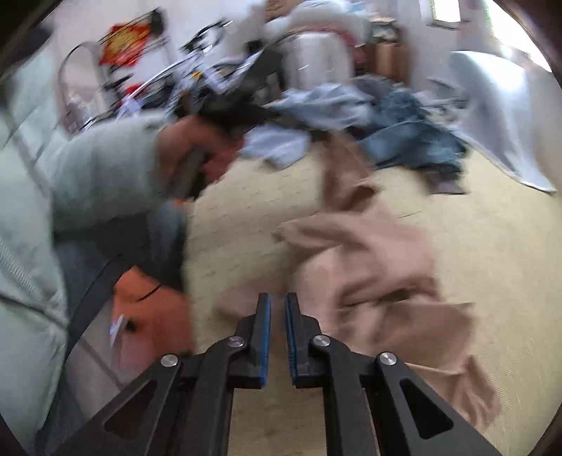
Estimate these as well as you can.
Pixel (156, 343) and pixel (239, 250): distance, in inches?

23.3

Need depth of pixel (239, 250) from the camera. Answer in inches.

12.4

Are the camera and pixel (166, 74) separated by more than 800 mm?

yes

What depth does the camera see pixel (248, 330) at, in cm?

9.3

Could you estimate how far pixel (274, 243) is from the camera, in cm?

31.3

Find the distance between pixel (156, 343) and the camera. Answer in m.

0.617

